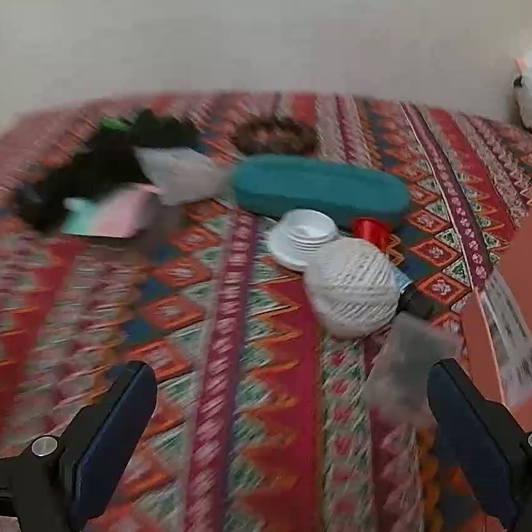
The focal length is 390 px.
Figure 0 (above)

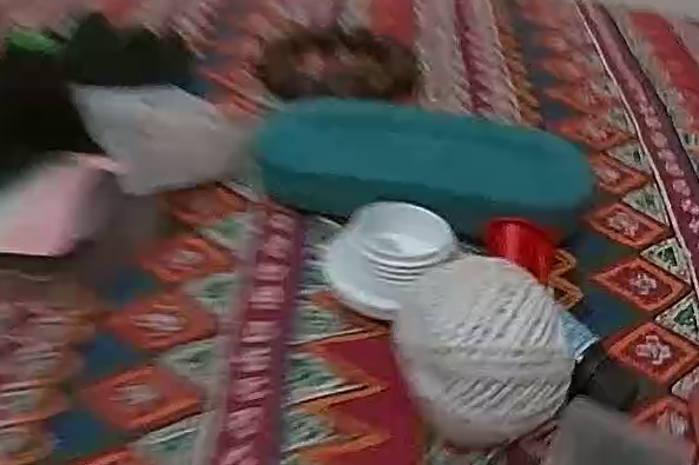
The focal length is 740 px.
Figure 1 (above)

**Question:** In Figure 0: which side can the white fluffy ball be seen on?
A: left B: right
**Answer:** B

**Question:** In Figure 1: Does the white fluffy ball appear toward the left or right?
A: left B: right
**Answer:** B

